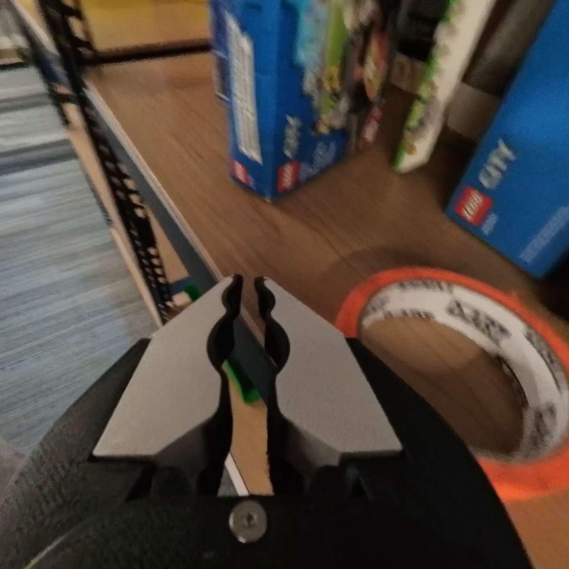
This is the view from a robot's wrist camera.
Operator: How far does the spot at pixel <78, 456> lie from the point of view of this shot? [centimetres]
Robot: 5.7 cm
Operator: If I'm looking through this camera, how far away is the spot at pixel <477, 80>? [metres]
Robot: 0.296 m
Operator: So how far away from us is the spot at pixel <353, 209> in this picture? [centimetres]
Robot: 24.2 cm
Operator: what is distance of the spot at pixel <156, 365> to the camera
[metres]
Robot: 0.081 m
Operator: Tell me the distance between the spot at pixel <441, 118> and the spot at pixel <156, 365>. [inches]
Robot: 10.1 in
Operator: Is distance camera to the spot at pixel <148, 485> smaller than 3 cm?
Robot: Nope
